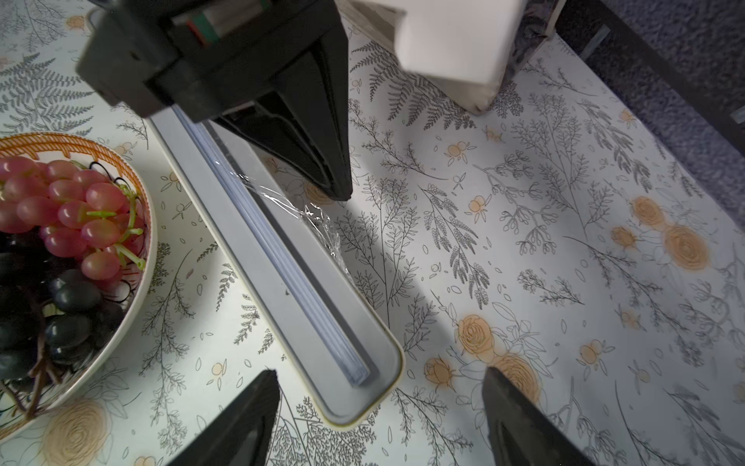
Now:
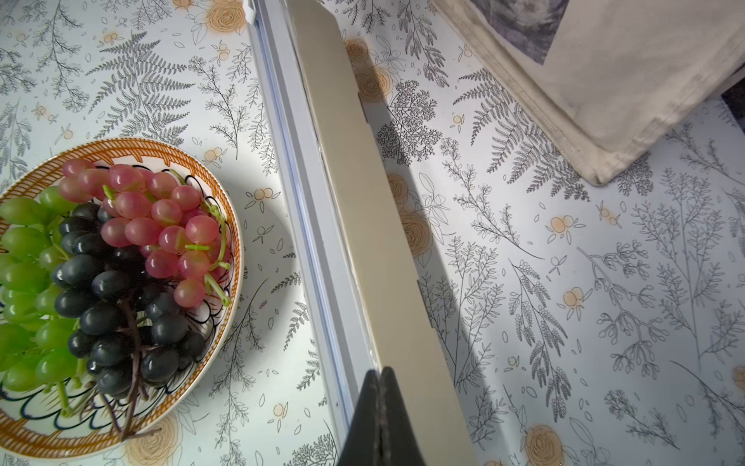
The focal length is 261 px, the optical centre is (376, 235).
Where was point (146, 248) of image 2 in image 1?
[45, 231]
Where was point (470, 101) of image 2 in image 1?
[364, 68]
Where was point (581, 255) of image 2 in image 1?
[477, 170]
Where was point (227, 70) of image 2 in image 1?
hidden
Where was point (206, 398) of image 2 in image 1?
[136, 378]
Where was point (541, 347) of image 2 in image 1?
[457, 250]
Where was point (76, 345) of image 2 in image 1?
out of view
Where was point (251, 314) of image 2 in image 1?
[177, 286]
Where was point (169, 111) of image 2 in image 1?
[71, 119]
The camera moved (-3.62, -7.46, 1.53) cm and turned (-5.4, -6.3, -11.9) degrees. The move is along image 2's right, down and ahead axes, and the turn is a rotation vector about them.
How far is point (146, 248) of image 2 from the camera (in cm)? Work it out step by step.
Match in image 1: (45, 231)
Lens distortion: small
Without the rotation = (45, 231) rotated by (5.4, 6.3, 11.9) degrees = (115, 150)
Parallax in y = 150 - 248 = -98 px
Pixels from centre = 150 - 235 = -85 px
Depth = (focal length * move down - pixels from centre * move ahead) / parallax = (261 * (-7.46) - (-85) * 1.53) / (-98) = (-1947.06 - (-130.05)) / (-98) = -1817.01 / (-98) = 18.5 cm
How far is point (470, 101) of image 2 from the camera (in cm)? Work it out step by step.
Match in image 1: (364, 68)
Lens distortion: small, but non-square pixels can throw off triangulation
Estimated depth ≈ 25.8 cm
